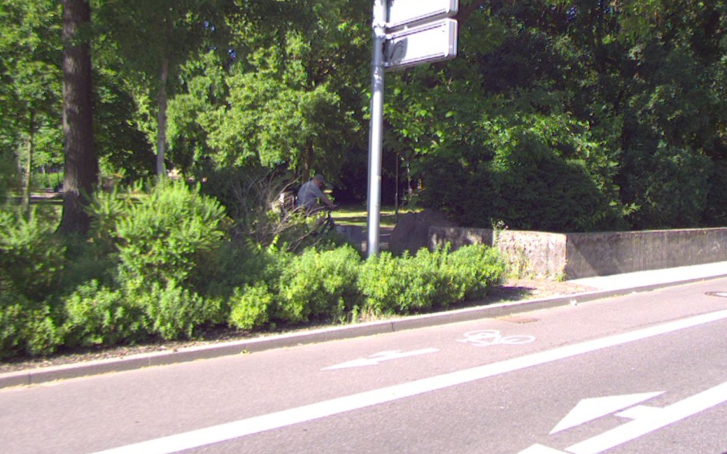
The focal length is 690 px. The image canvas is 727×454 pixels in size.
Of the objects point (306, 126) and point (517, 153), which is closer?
point (517, 153)

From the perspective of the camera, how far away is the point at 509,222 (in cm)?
1364

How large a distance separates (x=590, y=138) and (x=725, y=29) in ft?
28.4

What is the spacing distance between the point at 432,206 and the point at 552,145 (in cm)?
264

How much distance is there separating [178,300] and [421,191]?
8.00m

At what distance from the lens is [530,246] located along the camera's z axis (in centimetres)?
1234

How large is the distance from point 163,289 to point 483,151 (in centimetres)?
858

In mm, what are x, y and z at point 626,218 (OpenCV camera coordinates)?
(5848, -193, 15493)

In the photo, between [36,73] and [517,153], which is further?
[36,73]

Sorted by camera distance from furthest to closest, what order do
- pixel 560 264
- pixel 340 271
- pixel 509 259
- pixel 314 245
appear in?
1. pixel 560 264
2. pixel 509 259
3. pixel 314 245
4. pixel 340 271

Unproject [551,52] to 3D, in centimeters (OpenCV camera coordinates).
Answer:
(613, -548, 2254)

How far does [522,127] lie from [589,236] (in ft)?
8.37

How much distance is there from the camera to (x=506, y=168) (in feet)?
44.5

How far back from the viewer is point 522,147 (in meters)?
13.7

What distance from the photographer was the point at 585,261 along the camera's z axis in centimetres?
1250

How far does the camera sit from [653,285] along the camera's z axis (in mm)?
12225

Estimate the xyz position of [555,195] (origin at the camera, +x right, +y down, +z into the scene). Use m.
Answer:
(3.78, -0.61, 13.67)

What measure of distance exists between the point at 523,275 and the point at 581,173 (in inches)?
124

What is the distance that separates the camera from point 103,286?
6.60 m

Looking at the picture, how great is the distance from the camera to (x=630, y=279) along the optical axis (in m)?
12.3

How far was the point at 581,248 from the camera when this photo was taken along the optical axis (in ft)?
40.6

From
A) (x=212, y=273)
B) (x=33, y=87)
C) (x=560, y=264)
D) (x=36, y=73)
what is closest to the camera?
(x=212, y=273)

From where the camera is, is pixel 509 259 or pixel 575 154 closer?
pixel 509 259
